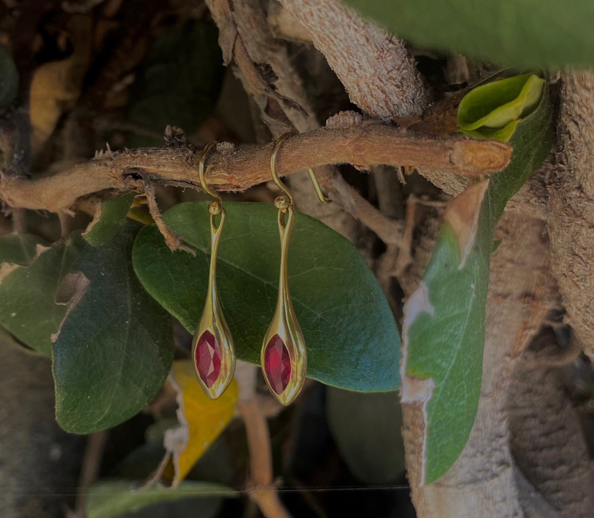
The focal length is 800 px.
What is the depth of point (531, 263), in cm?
15.1
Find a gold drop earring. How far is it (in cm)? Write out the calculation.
Position in the image: (284, 318)
Edges: (284, 403), (289, 133)
Apparent span = sqrt((289 - 284)^2 + (403 - 133)^2) = 270 px
Actual span: about 4.3 cm
Depth = focal length * actual span / apparent span = 800 * 4.3 / 270 = 12.7 cm
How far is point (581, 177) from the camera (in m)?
0.120
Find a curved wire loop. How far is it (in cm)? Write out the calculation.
Position in the image: (281, 183)
Edges: (272, 148), (324, 203)
Apparent span = sqrt((324 - 272)^2 + (203 - 148)^2) = 76 px
Actual span: about 1.2 cm
Depth = focal length * actual span / apparent span = 800 * 1.2 / 76 = 12.6 cm
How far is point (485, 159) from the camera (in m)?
0.103
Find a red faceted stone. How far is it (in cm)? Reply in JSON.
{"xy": [277, 364], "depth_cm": 12.9}
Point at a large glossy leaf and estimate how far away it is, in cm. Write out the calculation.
Position in the image: (461, 304)
Edges: (422, 481), (544, 96)
Apparent span = sqrt((544 - 422)^2 + (481 - 96)^2) = 404 px
Actual span: about 5.6 cm
Depth = focal length * actual span / apparent span = 800 * 5.6 / 404 = 11.1 cm
